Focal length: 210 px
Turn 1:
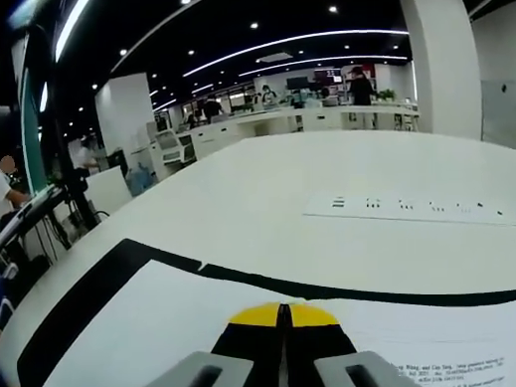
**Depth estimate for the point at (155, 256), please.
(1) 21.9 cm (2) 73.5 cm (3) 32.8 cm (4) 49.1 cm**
(1) 21.9 cm

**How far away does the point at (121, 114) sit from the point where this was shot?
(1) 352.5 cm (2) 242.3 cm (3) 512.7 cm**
(1) 352.5 cm

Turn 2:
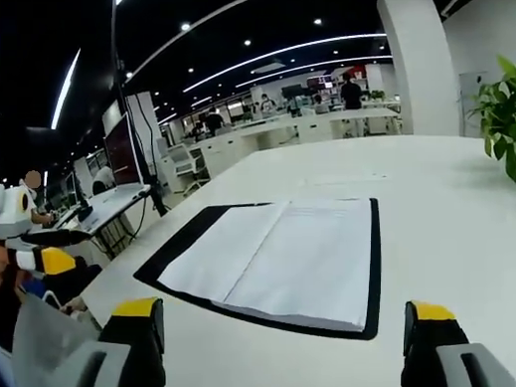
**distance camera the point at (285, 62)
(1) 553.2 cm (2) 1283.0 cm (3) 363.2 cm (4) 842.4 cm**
(1) 553.2 cm

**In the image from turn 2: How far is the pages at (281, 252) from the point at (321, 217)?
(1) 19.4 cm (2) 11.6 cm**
(2) 11.6 cm

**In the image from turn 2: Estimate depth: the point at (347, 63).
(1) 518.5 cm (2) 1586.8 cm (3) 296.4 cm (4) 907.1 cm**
(1) 518.5 cm

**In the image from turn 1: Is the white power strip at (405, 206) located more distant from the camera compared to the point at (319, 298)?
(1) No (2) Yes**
(2) Yes

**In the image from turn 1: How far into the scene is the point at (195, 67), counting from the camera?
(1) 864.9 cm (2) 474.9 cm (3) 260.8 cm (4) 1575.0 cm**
(2) 474.9 cm

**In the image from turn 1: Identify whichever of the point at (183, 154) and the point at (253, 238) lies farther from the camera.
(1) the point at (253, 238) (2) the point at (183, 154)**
(2) the point at (183, 154)

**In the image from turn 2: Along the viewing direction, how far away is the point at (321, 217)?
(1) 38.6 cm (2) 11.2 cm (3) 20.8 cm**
(1) 38.6 cm

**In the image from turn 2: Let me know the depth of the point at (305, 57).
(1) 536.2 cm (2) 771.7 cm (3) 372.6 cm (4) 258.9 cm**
(1) 536.2 cm

